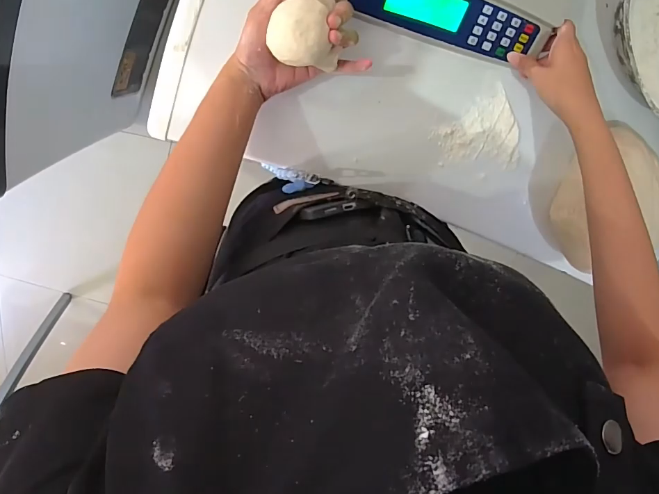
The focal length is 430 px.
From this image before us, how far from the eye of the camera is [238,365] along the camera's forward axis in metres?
0.139

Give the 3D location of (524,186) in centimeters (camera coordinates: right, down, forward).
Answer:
(23.1, -7.6, 46.6)

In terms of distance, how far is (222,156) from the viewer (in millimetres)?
334

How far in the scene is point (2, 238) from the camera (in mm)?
1205

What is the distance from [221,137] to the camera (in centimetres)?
33.1

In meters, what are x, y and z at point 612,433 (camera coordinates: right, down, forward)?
(0.116, 0.069, 0.131)

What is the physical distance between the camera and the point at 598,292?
0.319 m

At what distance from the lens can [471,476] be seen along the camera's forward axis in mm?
84

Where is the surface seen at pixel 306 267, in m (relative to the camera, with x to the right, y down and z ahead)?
(-0.009, 0.008, 0.168)

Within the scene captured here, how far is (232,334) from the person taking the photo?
0.147 metres

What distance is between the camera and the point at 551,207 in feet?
1.554

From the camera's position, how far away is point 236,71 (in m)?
0.345
